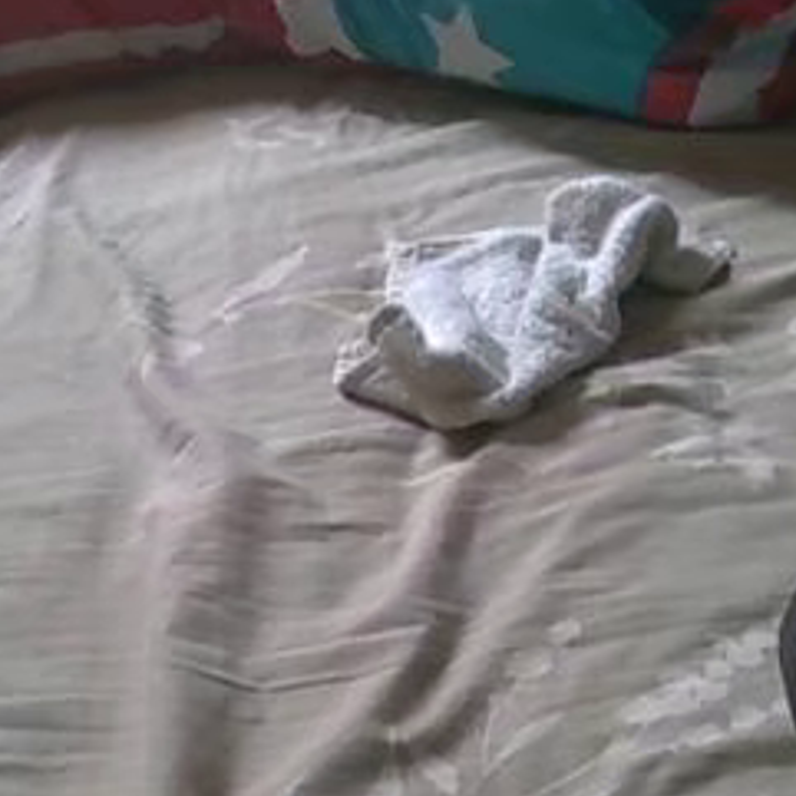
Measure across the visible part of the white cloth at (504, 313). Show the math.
Real span ≈ 18.9 cm
Endpoints: (338, 373), (704, 242)
Span in the image = √((704 − 338)² + (373 − 242)²) = 389 px
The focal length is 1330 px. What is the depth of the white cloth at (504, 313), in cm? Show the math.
Depth = focal length × real span ÷ span in the image = 1330 × 18.9 ÷ 389 = 64.6 cm
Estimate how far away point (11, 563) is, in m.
0.602
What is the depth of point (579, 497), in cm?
54.5
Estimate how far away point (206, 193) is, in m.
0.835
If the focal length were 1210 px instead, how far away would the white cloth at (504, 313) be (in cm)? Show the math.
Depth = focal length × real span ÷ span in the image = 1210 × 18.9 ÷ 389 = 58.8 cm
